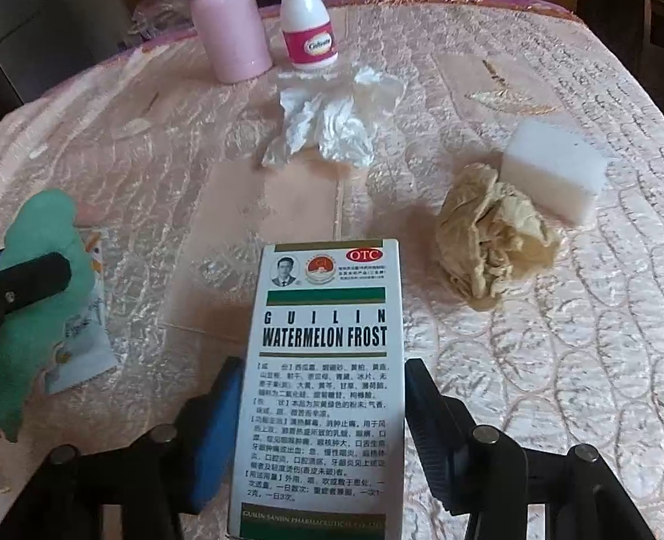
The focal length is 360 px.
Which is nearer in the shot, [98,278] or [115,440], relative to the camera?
[115,440]

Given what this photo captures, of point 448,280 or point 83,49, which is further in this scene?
point 83,49

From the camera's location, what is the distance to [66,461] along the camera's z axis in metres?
0.057

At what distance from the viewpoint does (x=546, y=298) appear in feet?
0.491

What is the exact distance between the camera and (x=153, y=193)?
0.839 ft

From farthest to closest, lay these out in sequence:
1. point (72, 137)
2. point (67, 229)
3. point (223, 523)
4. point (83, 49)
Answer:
1. point (83, 49)
2. point (72, 137)
3. point (67, 229)
4. point (223, 523)

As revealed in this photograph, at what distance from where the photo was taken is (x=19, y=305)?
0.360ft

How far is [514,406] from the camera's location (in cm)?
12.7

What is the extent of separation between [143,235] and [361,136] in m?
0.165

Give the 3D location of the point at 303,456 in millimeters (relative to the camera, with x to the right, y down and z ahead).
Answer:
(-7, 51, 88)

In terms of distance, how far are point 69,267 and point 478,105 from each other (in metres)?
0.292

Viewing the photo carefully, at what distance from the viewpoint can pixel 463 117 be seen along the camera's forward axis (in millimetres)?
238

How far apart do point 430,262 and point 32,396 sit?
0.267m

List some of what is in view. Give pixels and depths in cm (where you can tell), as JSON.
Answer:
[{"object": "table", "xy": [634, 325]}, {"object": "crumpled tan paper", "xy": [489, 238], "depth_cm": 13.5}, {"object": "white pill bottle", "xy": [307, 21], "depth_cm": 28.2}, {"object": "white medicine box", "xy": [326, 384], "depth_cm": 9.9}, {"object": "crumpled white tissue", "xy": [330, 121], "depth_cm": 22.3}, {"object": "white sponge block", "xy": [553, 170], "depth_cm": 15.6}]

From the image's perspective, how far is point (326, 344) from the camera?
0.106 metres

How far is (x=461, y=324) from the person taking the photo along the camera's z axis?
0.153 m

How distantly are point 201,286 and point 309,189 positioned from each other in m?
0.088

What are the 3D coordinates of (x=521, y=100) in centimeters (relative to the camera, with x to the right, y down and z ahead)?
(15.7, -13.9, 24.2)
